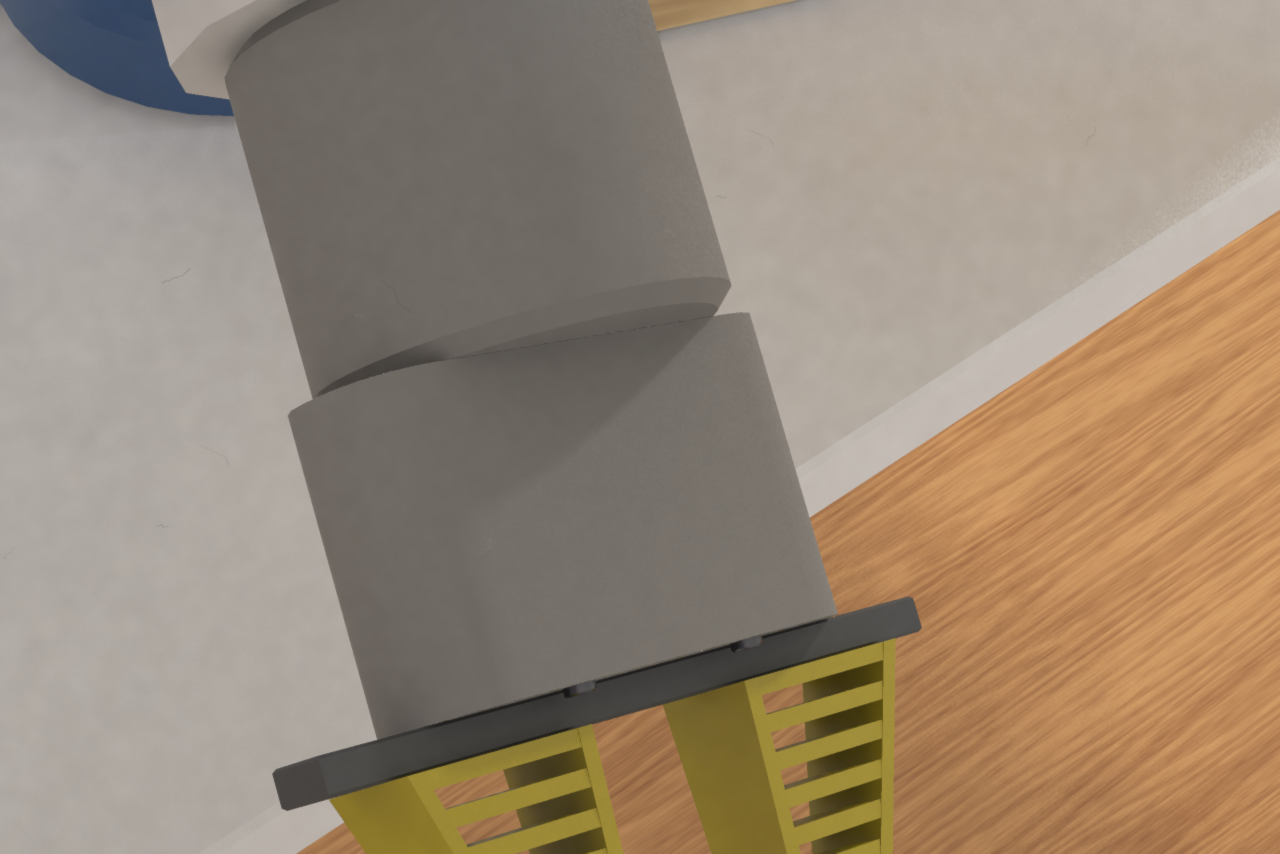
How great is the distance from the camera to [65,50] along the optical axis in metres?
0.797

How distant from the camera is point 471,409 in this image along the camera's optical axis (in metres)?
0.420

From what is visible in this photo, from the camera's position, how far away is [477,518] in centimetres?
41.6

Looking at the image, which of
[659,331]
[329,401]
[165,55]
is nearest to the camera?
[329,401]

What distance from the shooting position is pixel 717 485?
0.447 m

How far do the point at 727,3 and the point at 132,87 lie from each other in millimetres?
167

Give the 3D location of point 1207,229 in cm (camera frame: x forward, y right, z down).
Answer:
(82.2, 15.8, -5.5)

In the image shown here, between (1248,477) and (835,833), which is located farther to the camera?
(1248,477)

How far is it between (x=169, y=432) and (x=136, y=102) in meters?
0.105

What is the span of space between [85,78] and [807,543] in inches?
15.92

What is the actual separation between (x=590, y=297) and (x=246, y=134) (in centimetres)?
6.2

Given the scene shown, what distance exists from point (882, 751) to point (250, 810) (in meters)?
0.265

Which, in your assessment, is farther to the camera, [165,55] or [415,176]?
[165,55]

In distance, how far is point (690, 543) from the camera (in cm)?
44.0

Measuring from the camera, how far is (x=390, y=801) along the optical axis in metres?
0.408

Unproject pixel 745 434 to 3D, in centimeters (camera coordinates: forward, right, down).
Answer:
(45.3, 1.6, 0.1)

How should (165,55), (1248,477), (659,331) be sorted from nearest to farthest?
(659,331)
(165,55)
(1248,477)

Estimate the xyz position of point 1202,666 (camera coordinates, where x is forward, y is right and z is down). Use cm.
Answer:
(156.2, 29.8, 12.7)

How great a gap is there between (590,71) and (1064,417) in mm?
1243

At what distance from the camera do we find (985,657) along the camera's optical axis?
5.105 feet

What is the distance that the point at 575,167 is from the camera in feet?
1.384

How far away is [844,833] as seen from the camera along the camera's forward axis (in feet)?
1.527

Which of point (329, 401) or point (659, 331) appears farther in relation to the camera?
point (659, 331)
